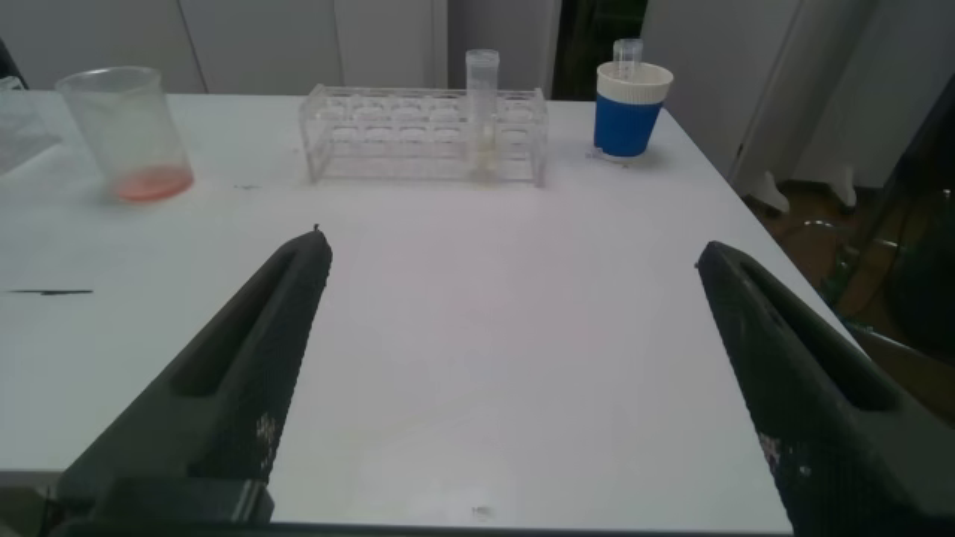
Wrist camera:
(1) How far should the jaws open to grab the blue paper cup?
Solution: 6.3 cm
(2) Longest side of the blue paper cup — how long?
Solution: 9.0 cm
